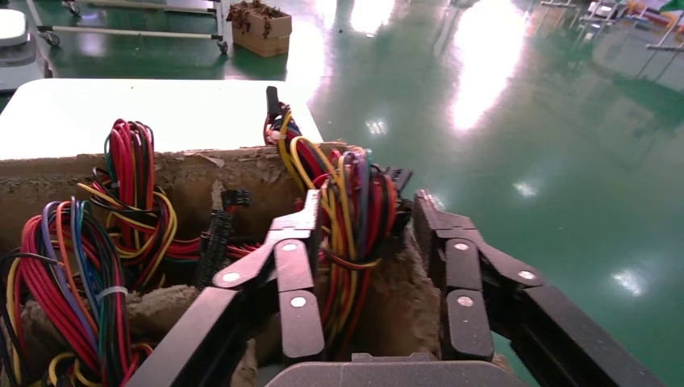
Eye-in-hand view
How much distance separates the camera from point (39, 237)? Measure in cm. 15.1 centimeters.
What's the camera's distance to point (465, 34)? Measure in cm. 452.3 centimeters.
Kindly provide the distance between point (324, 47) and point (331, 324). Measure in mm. 3391 millimeters.
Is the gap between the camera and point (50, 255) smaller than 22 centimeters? Yes.
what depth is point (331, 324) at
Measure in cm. 21.4 centimeters.
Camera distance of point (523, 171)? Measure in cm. 231.5 centimeters.
